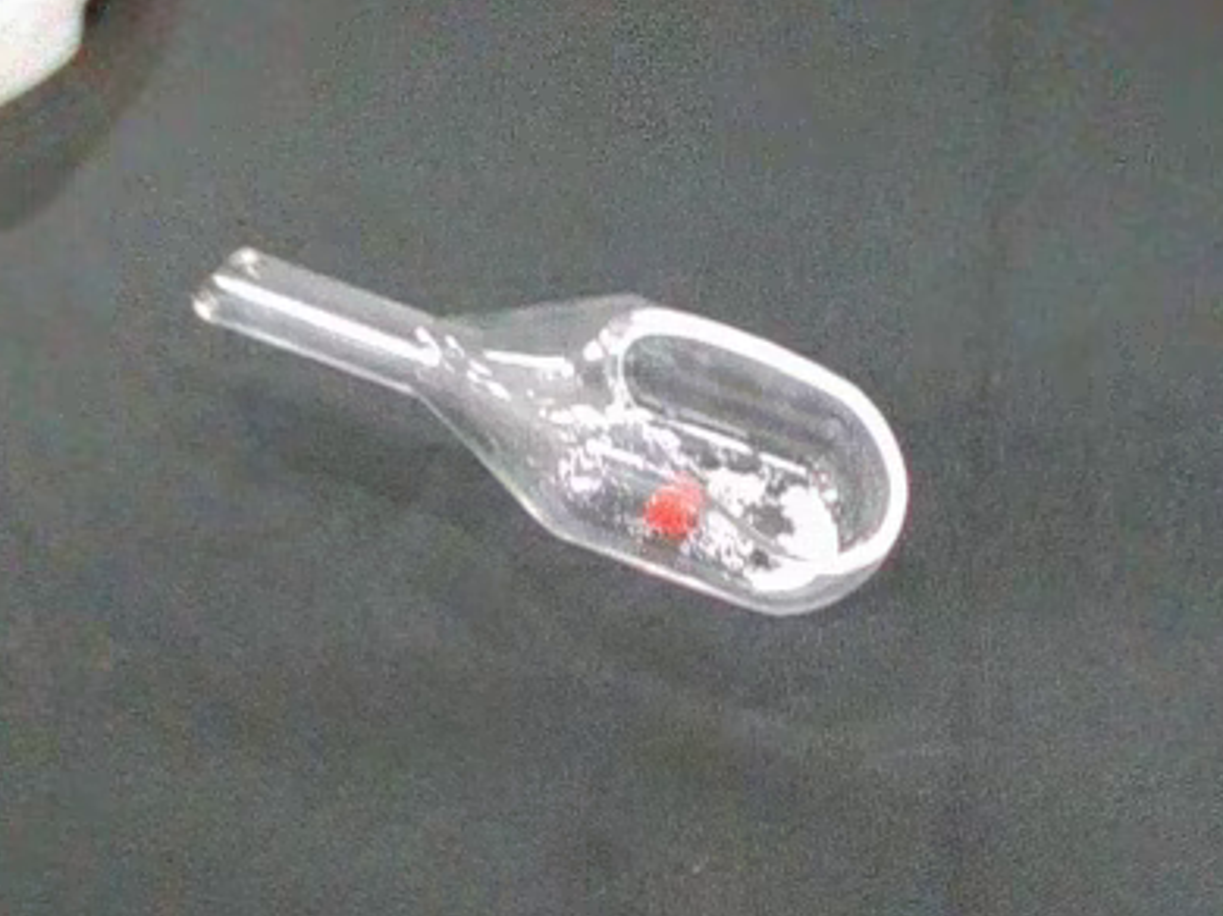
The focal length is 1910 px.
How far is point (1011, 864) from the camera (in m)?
0.271
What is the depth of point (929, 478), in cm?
30.1
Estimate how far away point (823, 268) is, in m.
0.318
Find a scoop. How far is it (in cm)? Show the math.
Pixel: (622, 472)
Edge pixels: (216, 268), (901, 532)
Size in pixels = √((901 − 216)² + (532 − 268)²) = 734 px
True size ≈ 10.9 cm
Depth = focal length × true size ÷ size in pixels = 1910 × 10.9 ÷ 734 = 28.4 cm
